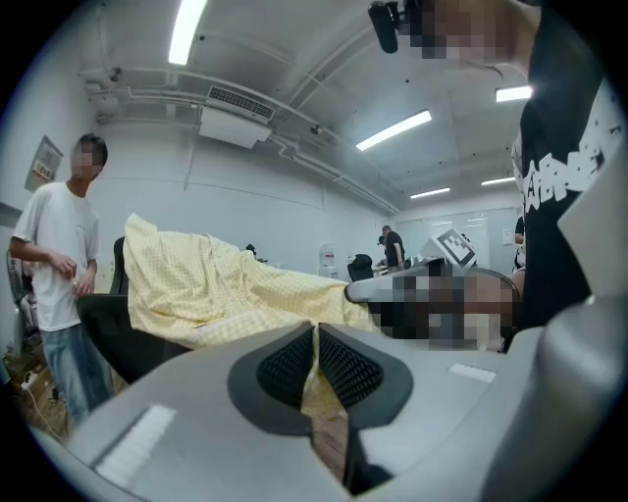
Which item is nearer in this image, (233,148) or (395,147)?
(233,148)

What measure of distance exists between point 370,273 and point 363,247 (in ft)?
8.593

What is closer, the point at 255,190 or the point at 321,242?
the point at 255,190

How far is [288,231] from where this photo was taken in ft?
9.042

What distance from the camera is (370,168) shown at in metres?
3.717

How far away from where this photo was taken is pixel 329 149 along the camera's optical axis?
2996mm

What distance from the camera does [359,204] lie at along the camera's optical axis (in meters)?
4.337

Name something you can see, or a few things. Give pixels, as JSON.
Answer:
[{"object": "yellow cloth", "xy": [316, 370]}, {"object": "garment", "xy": [197, 279]}]

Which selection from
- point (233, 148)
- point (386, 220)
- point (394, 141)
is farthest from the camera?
point (386, 220)

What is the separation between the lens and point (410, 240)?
198.44 inches

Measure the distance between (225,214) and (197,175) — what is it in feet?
2.464

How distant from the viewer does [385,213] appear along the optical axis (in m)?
5.553

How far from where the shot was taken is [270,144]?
241.9cm

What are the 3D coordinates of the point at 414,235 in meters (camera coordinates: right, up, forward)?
(3.789, 0.519, 4.927)

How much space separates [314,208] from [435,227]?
4.435 m

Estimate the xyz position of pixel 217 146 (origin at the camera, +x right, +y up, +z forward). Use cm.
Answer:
(-158.1, 169.5, 187.9)

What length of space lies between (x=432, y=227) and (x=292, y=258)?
498.4cm

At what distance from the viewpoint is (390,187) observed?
466.2 cm
